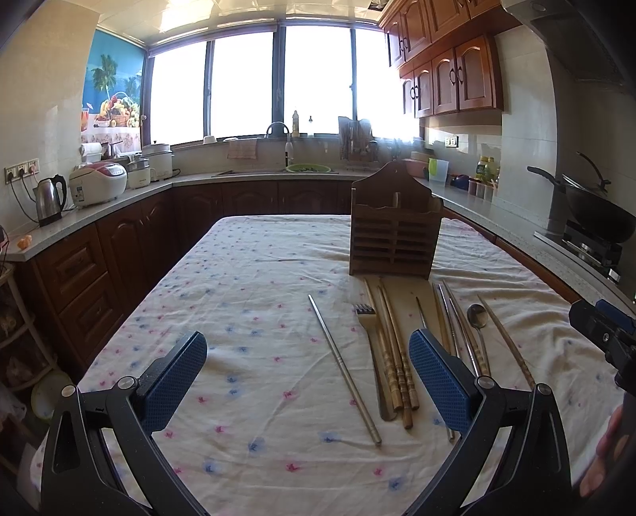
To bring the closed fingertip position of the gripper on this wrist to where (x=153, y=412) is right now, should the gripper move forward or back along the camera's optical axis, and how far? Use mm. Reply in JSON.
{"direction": "back", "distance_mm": 73}

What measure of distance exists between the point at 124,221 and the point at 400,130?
7.065 ft

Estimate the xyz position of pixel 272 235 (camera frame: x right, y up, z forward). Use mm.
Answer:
(-78, 60, 568)

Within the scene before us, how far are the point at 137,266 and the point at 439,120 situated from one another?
2.141 metres

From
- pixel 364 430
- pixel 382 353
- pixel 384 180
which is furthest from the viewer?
pixel 384 180

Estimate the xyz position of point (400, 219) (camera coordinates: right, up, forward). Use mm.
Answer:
(142, 62, 349)

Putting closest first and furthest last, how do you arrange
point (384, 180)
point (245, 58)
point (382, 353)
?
point (382, 353)
point (384, 180)
point (245, 58)

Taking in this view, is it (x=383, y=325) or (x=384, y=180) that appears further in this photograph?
(x=384, y=180)

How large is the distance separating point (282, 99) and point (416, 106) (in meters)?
1.105

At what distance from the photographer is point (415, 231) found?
0.351 metres

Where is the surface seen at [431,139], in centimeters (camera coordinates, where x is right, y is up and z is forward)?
(111.1, 107.5, 178.0)

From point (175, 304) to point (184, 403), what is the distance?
169 millimetres

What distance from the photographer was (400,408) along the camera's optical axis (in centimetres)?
17.2

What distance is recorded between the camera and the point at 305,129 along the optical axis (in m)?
1.816

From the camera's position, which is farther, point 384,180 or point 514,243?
point 514,243

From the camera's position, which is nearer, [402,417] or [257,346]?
[402,417]

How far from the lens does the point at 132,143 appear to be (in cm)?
163.3

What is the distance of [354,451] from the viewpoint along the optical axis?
141mm

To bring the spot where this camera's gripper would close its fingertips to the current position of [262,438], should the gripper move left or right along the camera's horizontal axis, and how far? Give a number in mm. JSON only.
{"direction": "left", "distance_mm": 33}

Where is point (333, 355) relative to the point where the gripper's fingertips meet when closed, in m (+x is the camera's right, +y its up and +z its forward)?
(0.028, -0.062, 0.108)

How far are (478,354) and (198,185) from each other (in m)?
1.560

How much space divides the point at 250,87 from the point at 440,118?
157.8cm

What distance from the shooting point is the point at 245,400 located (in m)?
0.184

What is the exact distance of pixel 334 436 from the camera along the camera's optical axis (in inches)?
6.09

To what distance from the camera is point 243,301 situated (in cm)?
32.3

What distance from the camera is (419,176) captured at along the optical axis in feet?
5.228

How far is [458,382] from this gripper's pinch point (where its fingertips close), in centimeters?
8.5
